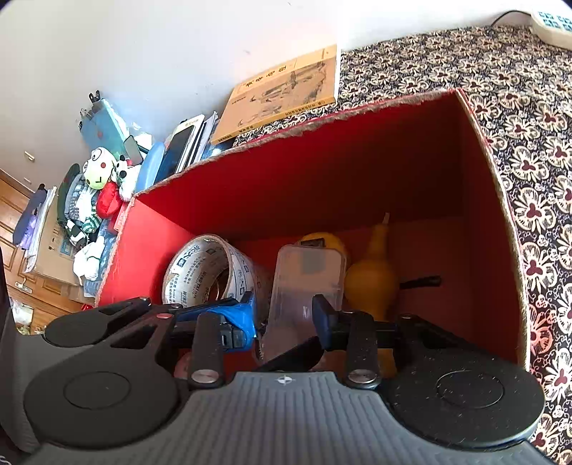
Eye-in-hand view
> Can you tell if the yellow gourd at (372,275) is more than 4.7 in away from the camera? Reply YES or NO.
YES
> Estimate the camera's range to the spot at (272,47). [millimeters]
429 mm
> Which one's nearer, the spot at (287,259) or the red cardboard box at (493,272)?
The red cardboard box at (493,272)
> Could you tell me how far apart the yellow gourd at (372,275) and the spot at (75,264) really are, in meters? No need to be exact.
0.89 m
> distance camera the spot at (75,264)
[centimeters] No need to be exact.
66 cm
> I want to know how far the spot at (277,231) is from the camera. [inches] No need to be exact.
10 in
